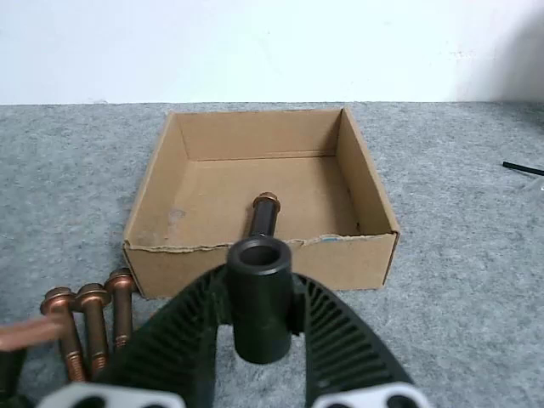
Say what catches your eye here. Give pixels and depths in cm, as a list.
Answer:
- cardboard box (187, 270): 22.3 cm
- black sleeve (259, 297): 11.0 cm

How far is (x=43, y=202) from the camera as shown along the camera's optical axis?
316 millimetres

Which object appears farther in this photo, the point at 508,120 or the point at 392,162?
the point at 508,120

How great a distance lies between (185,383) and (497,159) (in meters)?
0.37

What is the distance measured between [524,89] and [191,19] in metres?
0.39

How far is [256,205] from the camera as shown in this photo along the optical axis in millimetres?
286

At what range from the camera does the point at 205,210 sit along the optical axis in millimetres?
305

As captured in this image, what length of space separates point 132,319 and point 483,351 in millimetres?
202

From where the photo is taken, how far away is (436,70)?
1.438 feet

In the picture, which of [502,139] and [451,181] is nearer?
[451,181]

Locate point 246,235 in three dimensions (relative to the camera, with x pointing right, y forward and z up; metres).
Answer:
(-0.026, 0.285, -0.023)

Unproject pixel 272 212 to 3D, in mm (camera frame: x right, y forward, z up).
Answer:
(-7, 280, -6)

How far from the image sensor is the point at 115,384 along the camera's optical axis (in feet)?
0.25

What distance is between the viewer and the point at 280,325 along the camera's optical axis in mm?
118

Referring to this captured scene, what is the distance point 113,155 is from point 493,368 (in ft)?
1.14

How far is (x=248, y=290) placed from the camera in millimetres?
110

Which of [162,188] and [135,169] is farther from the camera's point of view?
[135,169]

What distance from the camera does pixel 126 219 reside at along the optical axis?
299 mm
